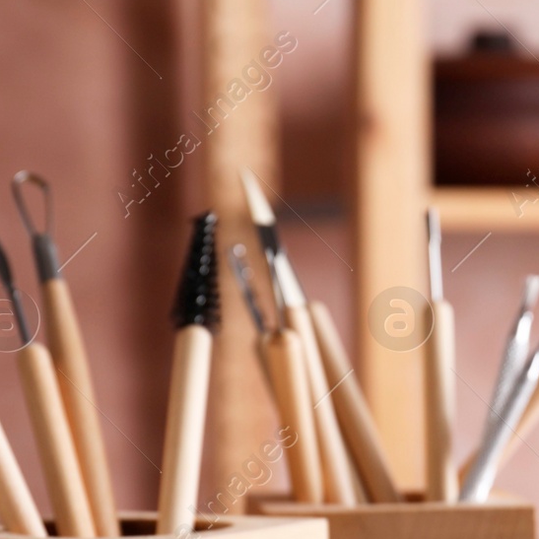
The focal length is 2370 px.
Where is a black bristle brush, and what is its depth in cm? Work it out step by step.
Pixel: (190, 377)
Endpoints: (174, 532), (206, 214)
Span in the image = sqrt((206 - 174)**2 + (532 - 214)**2) = 320 px
Actual span ~ 10.4 cm
Distance = focal length * actual span / span in the image = 2370 * 10.4 / 320 = 77.0 cm
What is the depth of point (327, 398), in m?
0.866
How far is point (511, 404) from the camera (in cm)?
88.1
